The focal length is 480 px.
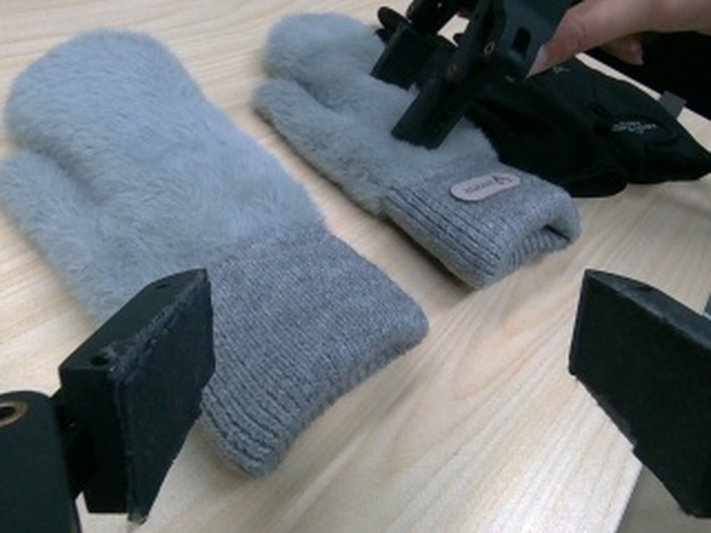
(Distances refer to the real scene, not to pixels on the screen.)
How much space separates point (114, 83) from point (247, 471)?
0.177m

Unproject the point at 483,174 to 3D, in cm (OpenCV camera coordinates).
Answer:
(6.1, -4.4, 23.0)

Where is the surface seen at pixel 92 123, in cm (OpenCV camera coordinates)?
(-10.8, -5.9, 19.5)

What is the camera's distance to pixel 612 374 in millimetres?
87

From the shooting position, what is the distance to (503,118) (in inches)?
12.39

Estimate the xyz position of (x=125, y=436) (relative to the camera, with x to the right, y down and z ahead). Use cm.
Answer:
(-3.1, 2.3, 6.5)

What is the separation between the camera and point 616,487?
0.574 ft

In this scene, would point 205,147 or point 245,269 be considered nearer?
point 245,269

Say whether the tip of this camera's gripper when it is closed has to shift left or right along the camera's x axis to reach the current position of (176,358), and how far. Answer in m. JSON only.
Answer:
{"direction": "left", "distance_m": 0.039}

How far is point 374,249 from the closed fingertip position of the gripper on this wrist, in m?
0.113

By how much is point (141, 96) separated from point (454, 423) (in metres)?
0.190

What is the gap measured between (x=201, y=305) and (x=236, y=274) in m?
0.073

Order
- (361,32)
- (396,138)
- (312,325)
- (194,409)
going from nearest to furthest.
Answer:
(194,409), (312,325), (396,138), (361,32)

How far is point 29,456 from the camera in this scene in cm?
5.4

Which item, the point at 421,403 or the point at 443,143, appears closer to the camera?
the point at 421,403

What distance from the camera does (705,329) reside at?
0.237ft

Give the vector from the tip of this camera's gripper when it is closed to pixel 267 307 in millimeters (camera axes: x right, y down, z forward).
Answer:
(-37, 6, 43)

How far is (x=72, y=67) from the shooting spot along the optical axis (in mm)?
214

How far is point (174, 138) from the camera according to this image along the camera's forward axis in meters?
0.199

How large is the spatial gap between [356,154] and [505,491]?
159mm

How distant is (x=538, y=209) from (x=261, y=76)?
19.0 cm

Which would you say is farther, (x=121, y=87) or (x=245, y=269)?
(x=121, y=87)

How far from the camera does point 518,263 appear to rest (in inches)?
8.78

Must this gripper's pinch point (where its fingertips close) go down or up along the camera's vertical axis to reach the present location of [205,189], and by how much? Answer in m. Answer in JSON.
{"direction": "up", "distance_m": 0.037}

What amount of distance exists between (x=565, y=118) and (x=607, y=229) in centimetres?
8.7

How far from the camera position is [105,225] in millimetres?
174

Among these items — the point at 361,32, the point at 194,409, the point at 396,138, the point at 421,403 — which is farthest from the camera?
the point at 361,32
